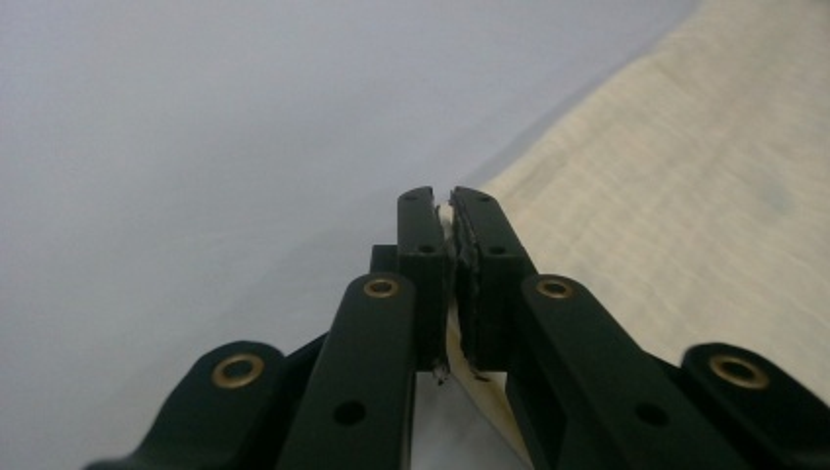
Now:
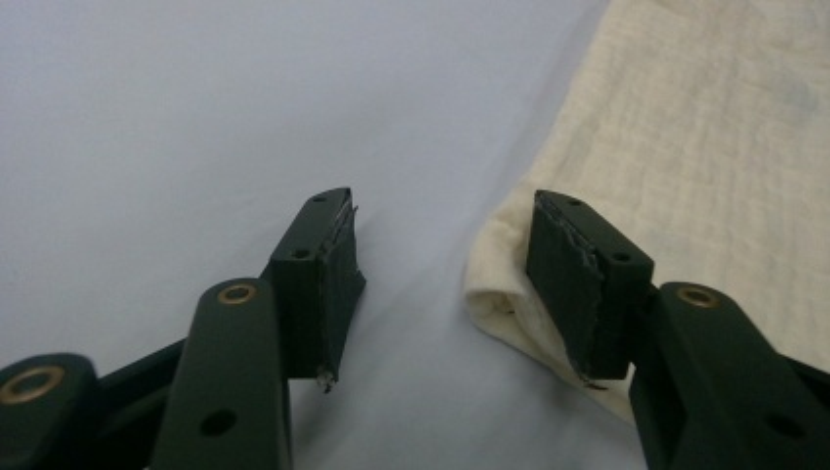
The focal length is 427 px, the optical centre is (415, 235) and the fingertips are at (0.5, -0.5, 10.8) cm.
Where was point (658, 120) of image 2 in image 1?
[625, 175]
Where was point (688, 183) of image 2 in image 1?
[632, 235]
